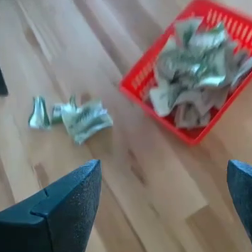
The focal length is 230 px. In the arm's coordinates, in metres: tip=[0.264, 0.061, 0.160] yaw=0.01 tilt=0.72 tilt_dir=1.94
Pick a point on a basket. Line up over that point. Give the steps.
Basket: at (141, 92)
Spot straight below the gripper: (200, 189)
Gap right in the image ≈ -0.063 m
Gap up in the image ≈ 0.119 m
Image right, in the arm's axes = (cos(yaw), sin(yaw)) = (cos(0.01), sin(0.01)) = (1.000, 0.010)
Image up, in the arm's axes = (-sin(yaw), cos(yaw)) = (-0.010, 1.000)
Move = gap right × image right + gap up × image up = -0.063 × (1.000, 0.010) + 0.119 × (-0.010, 1.000) = (-0.064, 0.118) m
Goal = tip + move = (0.264, 0.061) + (-0.064, 0.118) = (0.200, 0.179) m
Length of the move = √((-0.064)² + 0.118²) = 0.134 m
Lined up before the move (within 0.02 m)? 0.134 ≥ 0.02, so no
